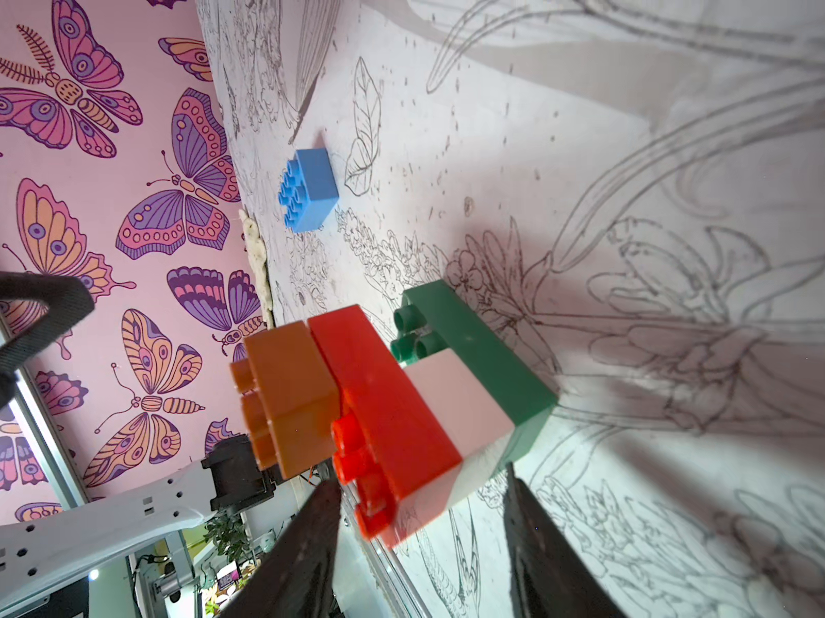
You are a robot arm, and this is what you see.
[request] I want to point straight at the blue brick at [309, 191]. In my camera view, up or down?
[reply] up
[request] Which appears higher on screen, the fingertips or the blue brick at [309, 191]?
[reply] the blue brick at [309, 191]
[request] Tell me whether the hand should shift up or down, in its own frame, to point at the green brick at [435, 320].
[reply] up
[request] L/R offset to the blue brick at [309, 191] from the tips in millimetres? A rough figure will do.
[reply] 69 mm left
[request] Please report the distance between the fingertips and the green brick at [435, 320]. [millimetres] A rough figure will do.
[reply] 55 mm
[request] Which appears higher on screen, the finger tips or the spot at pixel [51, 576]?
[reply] the finger tips
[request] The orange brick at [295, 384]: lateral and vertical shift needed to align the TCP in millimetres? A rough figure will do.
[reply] 36 mm left, 24 mm up
